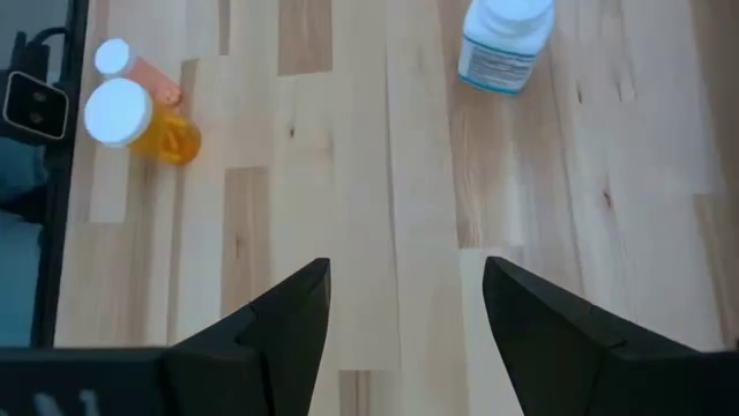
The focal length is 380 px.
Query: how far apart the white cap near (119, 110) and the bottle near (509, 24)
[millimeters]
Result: 247 millimetres.
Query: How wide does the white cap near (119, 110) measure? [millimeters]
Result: 45 millimetres.
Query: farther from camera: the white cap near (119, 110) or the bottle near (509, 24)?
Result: The white cap.
